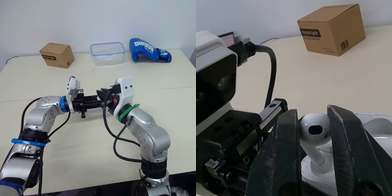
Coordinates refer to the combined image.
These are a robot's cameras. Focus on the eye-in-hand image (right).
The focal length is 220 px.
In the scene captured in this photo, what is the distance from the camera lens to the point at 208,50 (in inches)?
4.91

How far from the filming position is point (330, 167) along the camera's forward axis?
10.7cm

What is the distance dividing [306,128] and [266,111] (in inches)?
3.60

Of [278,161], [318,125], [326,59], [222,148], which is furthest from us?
[326,59]

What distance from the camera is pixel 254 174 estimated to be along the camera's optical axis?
0.06m

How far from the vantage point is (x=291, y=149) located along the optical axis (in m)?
0.07

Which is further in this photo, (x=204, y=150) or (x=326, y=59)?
(x=326, y=59)

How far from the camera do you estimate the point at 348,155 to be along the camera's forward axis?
0.216ft

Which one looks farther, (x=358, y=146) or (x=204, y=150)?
(x=204, y=150)

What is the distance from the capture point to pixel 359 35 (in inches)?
22.06

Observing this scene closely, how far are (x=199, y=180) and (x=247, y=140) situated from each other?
0.04 meters

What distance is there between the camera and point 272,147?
0.07 meters

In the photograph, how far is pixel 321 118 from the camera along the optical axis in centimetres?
9.4

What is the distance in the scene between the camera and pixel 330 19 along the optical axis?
503 millimetres

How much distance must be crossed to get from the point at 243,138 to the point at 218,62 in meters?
0.05

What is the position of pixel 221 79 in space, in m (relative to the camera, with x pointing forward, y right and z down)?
(0.131, -0.044, -0.011)

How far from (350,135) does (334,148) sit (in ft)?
0.04

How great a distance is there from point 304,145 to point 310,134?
0.01 metres

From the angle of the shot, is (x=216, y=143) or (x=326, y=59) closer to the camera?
(x=216, y=143)

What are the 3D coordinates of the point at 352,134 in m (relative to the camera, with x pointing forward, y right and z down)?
(0.072, 0.019, 0.012)

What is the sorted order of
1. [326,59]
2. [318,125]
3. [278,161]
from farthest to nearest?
[326,59]
[318,125]
[278,161]

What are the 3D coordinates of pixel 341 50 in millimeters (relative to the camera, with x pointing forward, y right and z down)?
(550, 120, -121)

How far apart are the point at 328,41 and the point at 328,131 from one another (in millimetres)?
484
